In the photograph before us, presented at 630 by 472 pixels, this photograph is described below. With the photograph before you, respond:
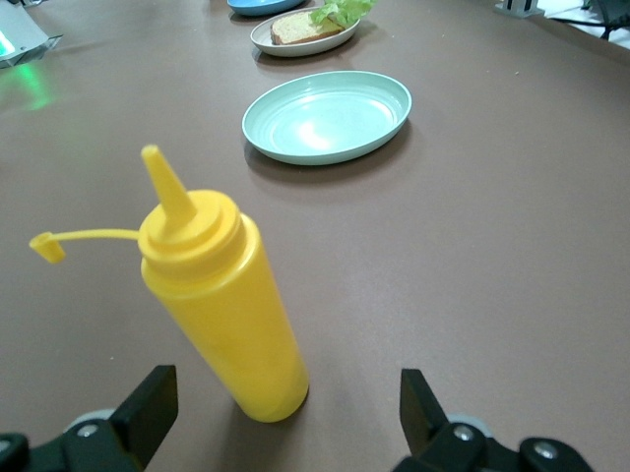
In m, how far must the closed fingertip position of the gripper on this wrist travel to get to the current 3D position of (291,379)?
0.046

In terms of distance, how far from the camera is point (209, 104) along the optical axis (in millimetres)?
562

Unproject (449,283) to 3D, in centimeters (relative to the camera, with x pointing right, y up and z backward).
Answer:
(9.8, -3.4, -28.1)

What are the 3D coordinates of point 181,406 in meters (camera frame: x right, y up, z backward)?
(-0.088, -0.110, -0.245)

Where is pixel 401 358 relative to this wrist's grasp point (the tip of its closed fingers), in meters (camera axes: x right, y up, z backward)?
(0.065, -0.019, -0.082)

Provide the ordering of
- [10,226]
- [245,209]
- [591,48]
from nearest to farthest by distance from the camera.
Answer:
[245,209]
[10,226]
[591,48]

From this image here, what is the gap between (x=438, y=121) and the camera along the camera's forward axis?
0.440 metres

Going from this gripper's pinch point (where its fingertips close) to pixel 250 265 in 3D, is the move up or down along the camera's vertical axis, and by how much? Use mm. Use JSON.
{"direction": "up", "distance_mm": 50}

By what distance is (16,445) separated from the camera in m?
0.098

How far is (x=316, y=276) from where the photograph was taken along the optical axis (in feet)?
0.997

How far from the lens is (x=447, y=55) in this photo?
1.846 ft

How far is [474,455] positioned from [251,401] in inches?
5.29

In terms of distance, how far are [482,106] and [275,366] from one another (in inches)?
15.93

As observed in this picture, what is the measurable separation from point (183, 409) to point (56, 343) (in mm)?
133

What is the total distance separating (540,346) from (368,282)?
120 millimetres

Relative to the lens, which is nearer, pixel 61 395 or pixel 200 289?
pixel 200 289

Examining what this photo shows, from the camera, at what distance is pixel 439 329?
256 millimetres

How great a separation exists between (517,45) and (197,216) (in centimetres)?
60.1

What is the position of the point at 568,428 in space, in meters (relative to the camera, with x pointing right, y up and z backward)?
(0.136, -0.103, -0.204)

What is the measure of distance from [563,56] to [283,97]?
15.00 inches

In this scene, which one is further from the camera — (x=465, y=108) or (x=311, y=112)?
(x=311, y=112)

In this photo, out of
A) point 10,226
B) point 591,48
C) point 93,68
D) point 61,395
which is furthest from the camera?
point 93,68

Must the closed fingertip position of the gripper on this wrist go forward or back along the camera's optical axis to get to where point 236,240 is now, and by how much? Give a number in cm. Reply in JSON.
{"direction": "back", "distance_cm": 2.8}

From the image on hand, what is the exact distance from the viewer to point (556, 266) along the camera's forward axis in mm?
276

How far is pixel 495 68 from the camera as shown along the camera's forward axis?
51.2 centimetres

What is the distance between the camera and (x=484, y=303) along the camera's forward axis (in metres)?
0.265

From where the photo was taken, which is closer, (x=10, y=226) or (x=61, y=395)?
(x=61, y=395)
